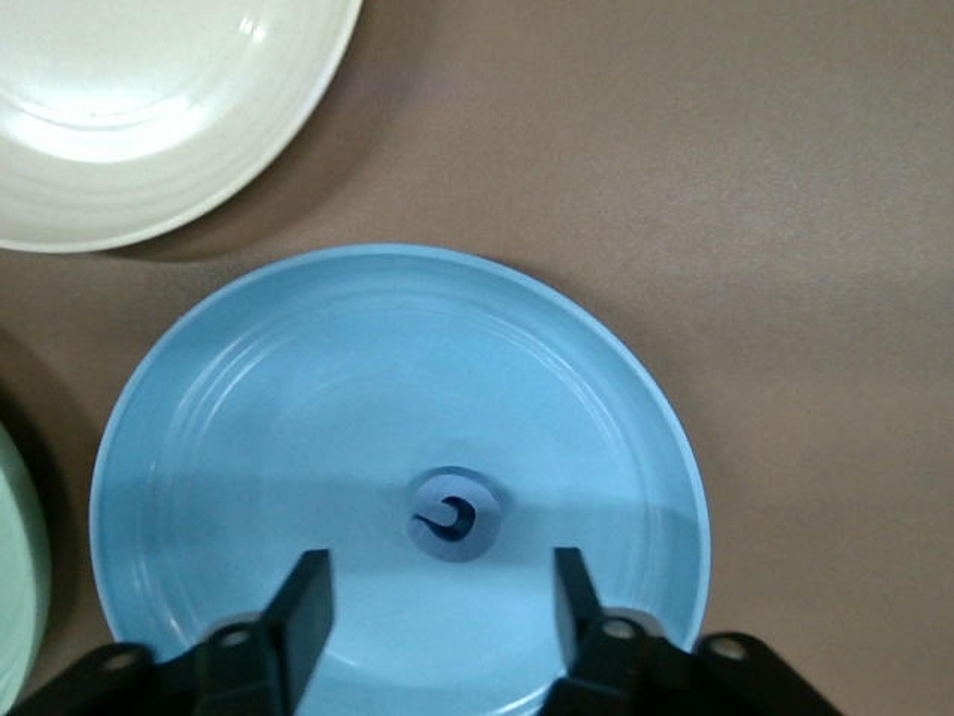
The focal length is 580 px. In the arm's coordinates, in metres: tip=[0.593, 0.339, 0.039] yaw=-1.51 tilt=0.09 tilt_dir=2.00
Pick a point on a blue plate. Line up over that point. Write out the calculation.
Blue plate: at (269, 448)
Spot straight below the gripper: (455, 522)
Offset right in the picture ≈ -0.063 m
Offset up in the picture ≈ 0.026 m
Picture right, in the arm's axes = (cos(yaw), sin(yaw)) = (cos(-1.51), sin(-1.51)) = (0.061, -0.998)
Picture up, in the arm's axes = (-sin(yaw), cos(yaw)) = (0.998, 0.061)
Move = offset right · picture right + offset up · picture up = -0.063 · (0.061, -0.998) + 0.026 · (0.998, 0.061) = (0.022, 0.064) m
Target = tip + move = (0.593, 0.339) + (0.022, 0.064) = (0.615, 0.403) m
Distance to move = √(0.022² + 0.064²) = 0.068 m
Lined up before the move (within 0.02 m)? 0.068 ≥ 0.02, so no
